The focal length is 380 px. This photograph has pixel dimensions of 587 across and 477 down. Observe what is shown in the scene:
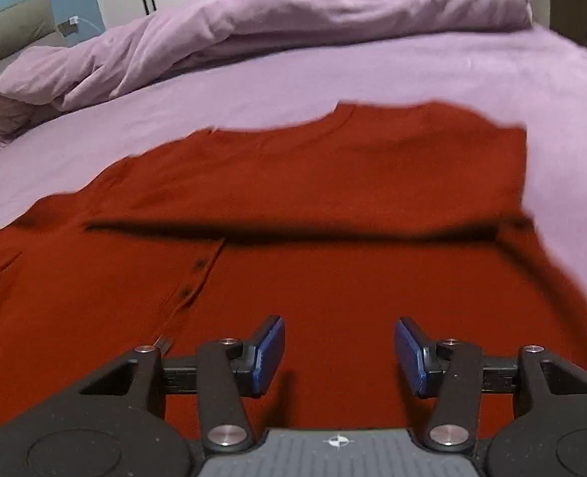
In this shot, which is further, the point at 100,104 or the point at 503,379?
the point at 100,104

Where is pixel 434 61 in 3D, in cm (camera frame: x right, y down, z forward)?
(21.3, -27.8, 50.6)

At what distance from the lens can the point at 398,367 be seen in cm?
15.8

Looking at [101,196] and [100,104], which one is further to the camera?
[100,104]

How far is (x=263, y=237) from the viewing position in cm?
26.0

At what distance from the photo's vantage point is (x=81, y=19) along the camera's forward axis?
1752mm

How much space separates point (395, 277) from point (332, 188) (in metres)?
0.108

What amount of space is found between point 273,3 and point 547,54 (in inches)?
22.01

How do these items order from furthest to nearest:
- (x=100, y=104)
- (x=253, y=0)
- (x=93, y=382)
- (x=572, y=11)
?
(x=572, y=11)
(x=100, y=104)
(x=253, y=0)
(x=93, y=382)

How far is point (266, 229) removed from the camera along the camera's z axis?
0.256m

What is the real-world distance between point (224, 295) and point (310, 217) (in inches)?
3.16

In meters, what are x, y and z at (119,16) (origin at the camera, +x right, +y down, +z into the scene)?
(-1.180, -1.418, 1.924)

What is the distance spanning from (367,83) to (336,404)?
1.442 ft

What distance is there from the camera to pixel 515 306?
0.534 ft

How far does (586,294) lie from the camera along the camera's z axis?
0.143m

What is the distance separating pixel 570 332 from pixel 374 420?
10.3cm

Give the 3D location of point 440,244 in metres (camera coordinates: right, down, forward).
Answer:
(0.088, 0.004, 0.212)

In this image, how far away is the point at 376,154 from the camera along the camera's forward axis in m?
0.312

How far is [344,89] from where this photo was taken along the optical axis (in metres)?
0.472

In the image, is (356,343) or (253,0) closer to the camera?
(356,343)

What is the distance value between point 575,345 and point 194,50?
2.965ft

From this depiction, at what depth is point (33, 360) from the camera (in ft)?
0.688

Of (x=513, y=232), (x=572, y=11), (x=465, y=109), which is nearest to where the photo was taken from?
(x=513, y=232)
